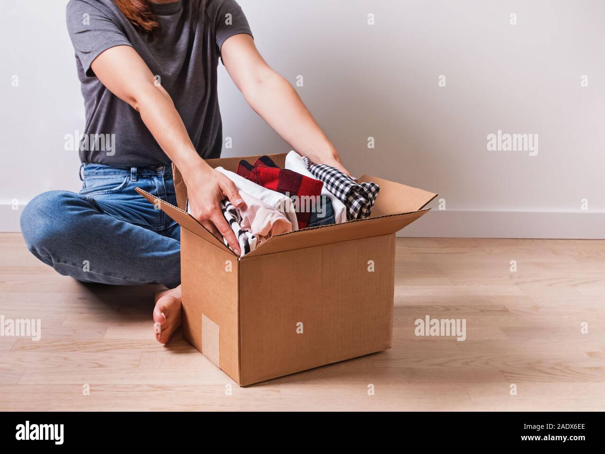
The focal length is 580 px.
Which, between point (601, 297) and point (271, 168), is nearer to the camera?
point (271, 168)

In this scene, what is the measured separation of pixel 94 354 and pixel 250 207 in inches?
16.9

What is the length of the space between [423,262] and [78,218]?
36.2 inches

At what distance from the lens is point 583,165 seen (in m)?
1.84

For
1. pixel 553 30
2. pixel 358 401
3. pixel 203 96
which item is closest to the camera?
pixel 358 401

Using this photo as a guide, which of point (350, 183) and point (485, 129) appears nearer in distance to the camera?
point (350, 183)

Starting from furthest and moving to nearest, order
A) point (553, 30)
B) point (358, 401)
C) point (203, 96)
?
point (553, 30) → point (203, 96) → point (358, 401)

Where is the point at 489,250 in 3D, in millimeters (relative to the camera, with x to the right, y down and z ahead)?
(561, 69, 1743)

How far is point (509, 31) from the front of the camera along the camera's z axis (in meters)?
1.73

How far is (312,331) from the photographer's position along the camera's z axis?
1.00 meters

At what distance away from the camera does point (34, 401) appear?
2.99 ft

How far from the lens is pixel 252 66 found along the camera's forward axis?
1.35m

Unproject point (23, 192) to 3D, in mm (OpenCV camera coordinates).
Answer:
(-857, -107, 1777)

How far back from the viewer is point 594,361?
1091mm

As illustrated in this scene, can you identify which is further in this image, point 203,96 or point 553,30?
point 553,30

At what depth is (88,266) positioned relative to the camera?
1.17 meters

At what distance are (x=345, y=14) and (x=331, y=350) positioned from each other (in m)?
1.07

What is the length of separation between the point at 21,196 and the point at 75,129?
274 mm

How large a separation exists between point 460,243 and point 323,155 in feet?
2.54

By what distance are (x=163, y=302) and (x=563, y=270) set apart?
1079 mm

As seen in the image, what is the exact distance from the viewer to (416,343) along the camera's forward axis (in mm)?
1150

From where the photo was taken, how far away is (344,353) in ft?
3.44

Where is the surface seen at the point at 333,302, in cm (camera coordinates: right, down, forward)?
(5, 13, 100)
